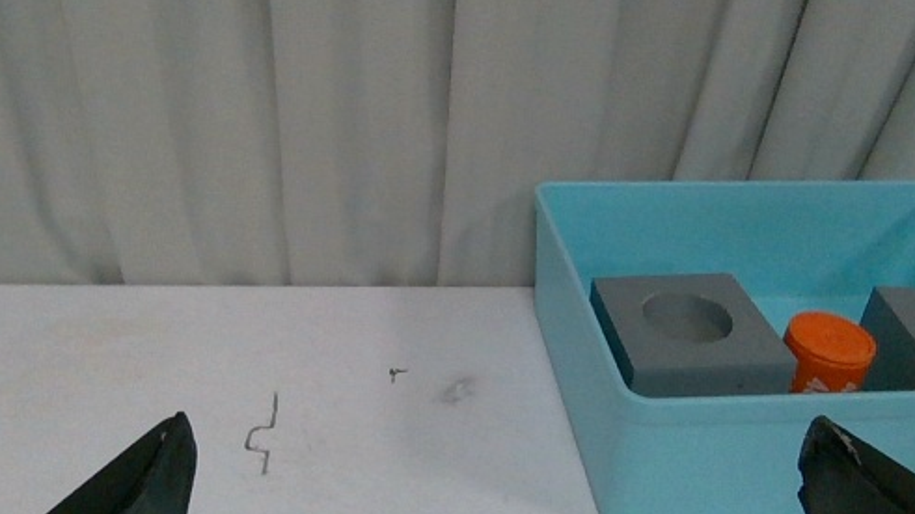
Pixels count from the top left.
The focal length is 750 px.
<question>Is the blue box seen at (x=673, y=462) within a radius of 21 in around the gripper fingertips? True or false?</question>
<answer>True.</answer>
<question>Is the orange cylinder seen at (x=832, y=349) within a radius of 6.6 in around the gripper fingertips? True or false?</question>
<answer>False.</answer>
